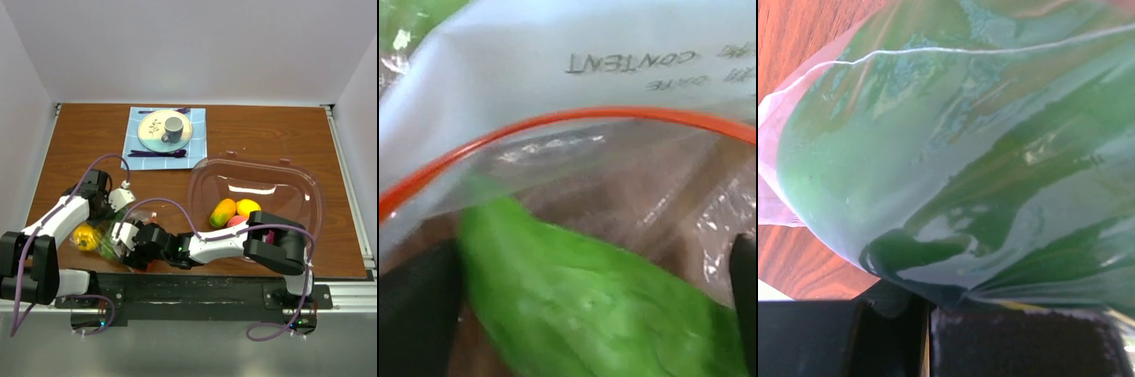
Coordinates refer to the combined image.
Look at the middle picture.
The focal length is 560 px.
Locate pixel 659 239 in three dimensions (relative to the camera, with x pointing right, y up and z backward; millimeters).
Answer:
(29, -16, -174)

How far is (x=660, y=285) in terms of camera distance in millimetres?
131

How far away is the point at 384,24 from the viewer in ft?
0.56

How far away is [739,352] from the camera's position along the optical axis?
13.3cm

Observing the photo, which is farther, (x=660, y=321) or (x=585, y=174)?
(x=585, y=174)

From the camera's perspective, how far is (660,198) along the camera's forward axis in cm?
17.5

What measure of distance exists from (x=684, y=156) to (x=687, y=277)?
0.04m

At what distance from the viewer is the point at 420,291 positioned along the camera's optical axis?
0.12m

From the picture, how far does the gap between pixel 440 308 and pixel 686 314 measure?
0.189 feet

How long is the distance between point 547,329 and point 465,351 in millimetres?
54

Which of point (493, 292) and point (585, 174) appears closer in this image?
point (493, 292)

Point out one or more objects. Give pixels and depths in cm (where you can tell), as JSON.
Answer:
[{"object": "green leafy vegetable", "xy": [617, 352], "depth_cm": 12.0}, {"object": "orange-red zipper strip", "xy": [602, 116]}]

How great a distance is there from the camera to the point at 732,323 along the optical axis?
0.451 feet

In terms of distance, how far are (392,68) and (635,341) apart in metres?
0.11

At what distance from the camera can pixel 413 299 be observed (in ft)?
0.37

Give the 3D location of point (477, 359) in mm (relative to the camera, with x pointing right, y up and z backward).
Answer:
(-27, -51, -168)

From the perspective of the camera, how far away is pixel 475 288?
13.7 centimetres

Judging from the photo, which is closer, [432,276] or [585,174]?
[432,276]
